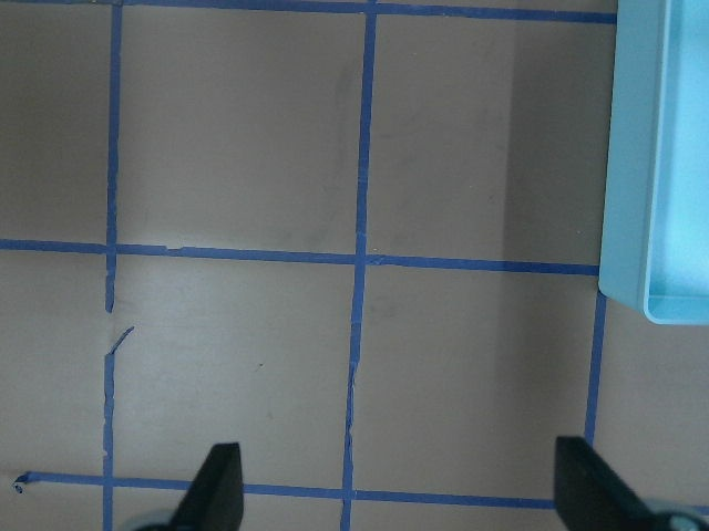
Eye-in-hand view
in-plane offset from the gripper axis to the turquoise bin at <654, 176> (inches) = right: 8.7, then up: 4.2
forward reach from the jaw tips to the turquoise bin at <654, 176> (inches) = 9.8
